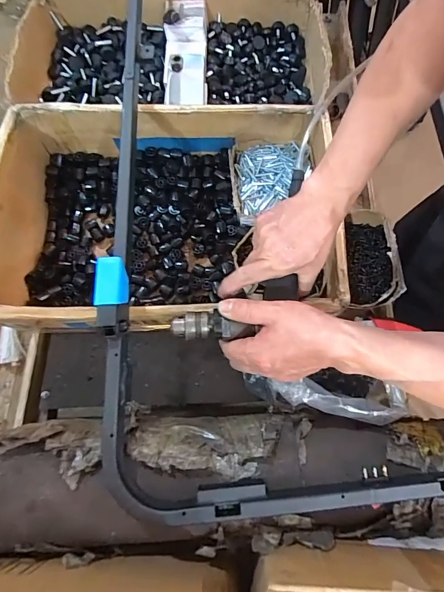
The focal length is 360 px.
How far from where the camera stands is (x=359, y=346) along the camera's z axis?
1.241ft

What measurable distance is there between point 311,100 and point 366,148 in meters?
0.413

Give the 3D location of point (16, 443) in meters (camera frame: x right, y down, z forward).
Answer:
(-0.226, 0.157, 0.468)

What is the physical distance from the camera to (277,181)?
631mm

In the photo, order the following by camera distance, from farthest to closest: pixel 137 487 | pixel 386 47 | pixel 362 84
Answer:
pixel 137 487, pixel 362 84, pixel 386 47

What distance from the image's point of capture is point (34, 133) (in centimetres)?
62.3

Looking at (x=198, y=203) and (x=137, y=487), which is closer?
(x=137, y=487)

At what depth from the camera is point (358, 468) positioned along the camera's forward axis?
43.2 cm

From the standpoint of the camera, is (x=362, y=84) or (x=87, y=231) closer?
(x=362, y=84)

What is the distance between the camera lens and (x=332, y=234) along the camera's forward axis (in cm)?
41.5

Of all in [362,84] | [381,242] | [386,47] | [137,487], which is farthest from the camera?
[381,242]

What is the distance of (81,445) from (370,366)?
338mm

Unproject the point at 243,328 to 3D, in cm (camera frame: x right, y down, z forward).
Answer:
(3.0, 3.2, 43.6)

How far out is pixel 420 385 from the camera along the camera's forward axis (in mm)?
369

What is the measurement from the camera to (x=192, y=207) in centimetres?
68.0

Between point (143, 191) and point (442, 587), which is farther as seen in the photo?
point (143, 191)

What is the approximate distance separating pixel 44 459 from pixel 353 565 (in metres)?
0.351

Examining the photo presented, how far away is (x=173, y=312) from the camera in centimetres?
49.0

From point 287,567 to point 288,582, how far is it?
0.071 ft

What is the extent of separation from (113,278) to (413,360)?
0.339 metres

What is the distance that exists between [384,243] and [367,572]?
18.95 inches

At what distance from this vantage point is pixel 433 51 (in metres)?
0.292

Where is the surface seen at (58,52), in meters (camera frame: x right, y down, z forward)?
(-0.351, -0.535, 0.747)
